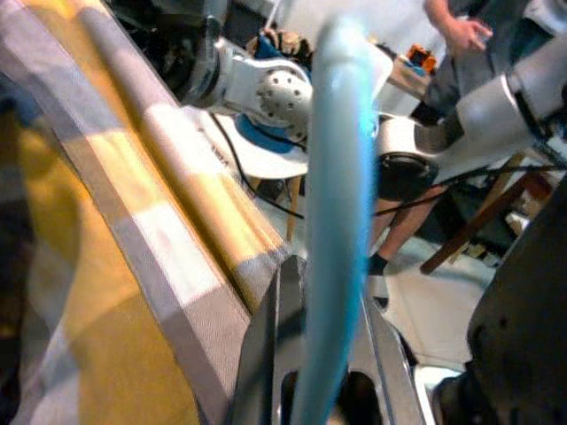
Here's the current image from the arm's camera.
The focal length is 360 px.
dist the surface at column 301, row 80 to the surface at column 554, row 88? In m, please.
~0.211 metres

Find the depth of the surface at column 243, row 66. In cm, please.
~32.8 centimetres

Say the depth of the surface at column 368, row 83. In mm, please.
~49 millimetres

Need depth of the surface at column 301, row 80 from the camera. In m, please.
~0.361 metres

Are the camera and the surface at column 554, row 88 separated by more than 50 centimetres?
no

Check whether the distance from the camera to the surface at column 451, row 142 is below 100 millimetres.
no

